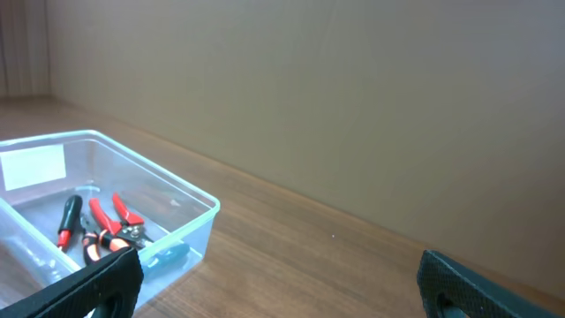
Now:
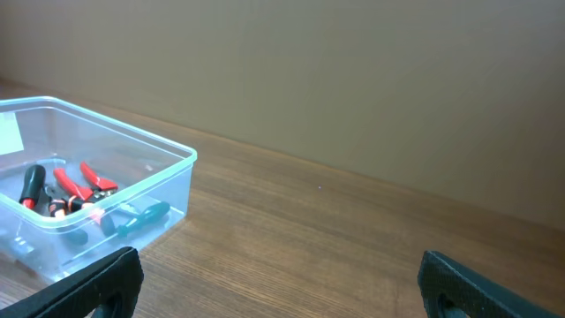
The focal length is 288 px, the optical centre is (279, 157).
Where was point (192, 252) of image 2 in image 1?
[206, 298]
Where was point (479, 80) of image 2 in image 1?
[502, 148]
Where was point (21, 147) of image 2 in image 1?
[64, 175]
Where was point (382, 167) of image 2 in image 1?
[398, 219]
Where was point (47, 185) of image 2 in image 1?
[82, 215]
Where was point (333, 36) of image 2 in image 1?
[358, 91]
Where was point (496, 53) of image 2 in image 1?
[520, 124]
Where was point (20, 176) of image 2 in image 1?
[60, 203]
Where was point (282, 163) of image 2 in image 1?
[298, 206]
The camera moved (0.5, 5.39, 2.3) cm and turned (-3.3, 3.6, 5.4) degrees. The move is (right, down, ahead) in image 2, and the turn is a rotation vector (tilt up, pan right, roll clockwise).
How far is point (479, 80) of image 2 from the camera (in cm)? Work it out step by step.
Same point in image 1: (502, 148)
Lens distortion: small
Corrected for the turn = (502, 148) rotated by (3.3, -3.6, -5.4) degrees = (473, 113)
Parallax in y = 113 − 80 = 33 px
Pixels from centre = 113 − 157 = -44 px
Depth = (focal length × move down − pixels from centre × move ahead) / parallax = (288 × 5.39 − (-44) × 2.3) / 33 = (1552.32 − (-101.2)) / 33 = 1653.52 / 33 = 50.1 cm
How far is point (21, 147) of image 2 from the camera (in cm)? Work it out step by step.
Same point in image 1: (64, 175)
Lens distortion: small
Corrected for the turn = (64, 175) rotated by (3.3, -3.6, -5.4) degrees = (37, 181)
Parallax in y = 181 − 147 = 34 px
Pixels from centre = 181 − 157 = 24 px
Depth = (focal length × move down − pixels from centre × move ahead) / parallax = (288 × 5.39 − 24 × 2.3) / 34 = (1552.32 − 55.2) / 34 = 1497.12 / 34 = 44.0 cm
